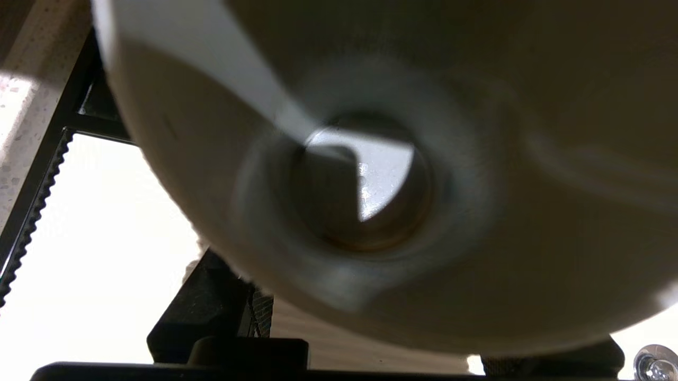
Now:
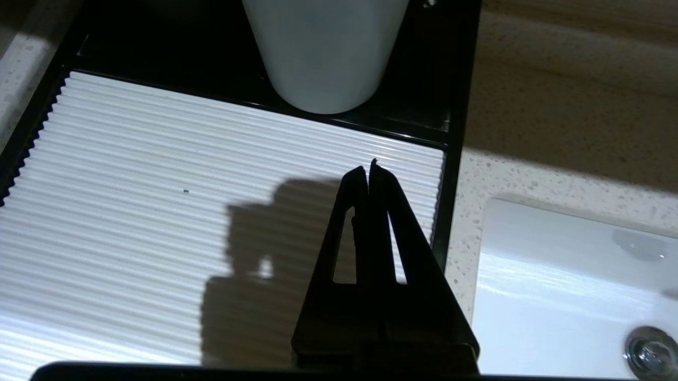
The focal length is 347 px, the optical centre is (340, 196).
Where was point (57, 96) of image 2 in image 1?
[61, 167]
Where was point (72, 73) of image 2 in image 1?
[75, 135]
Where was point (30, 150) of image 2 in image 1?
[35, 236]
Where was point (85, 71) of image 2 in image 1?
[88, 134]
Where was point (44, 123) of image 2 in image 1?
[49, 201]
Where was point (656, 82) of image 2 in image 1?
out of view
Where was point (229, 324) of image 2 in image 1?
out of view
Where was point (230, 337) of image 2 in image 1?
out of view
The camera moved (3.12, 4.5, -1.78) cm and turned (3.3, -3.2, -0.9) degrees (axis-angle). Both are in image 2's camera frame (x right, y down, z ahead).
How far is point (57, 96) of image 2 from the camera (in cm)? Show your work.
In image 1: (61, 167)
Lens distortion: small
Corrected for the turn = (61, 167) rotated by (-3.3, 3.2, 0.9) degrees = (93, 184)
Disparity in y = 184 - 96 = 88 px
Pixels from centre = 184 - 196 = -12 px
Depth = (focal length * move down - pixels from centre * move ahead) / disparity = (347 * 4.5 - (-12) * (-1.78)) / 88 = (1561.5 - 21.36) / 88 = 1540.14 / 88 = 17.5 cm
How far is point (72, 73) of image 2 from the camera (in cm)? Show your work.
In image 1: (75, 135)
Lens distortion: small
Corrected for the turn = (75, 135) rotated by (-3.3, 3.2, 0.9) degrees = (107, 154)
Disparity in y = 154 - 73 = 81 px
Pixels from centre = 154 - 196 = -42 px
Depth = (focal length * move down - pixels from centre * move ahead) / disparity = (347 * 4.5 - (-42) * (-1.78)) / 81 = (1561.5 - 74.76) / 81 = 1486.74 / 81 = 18.4 cm
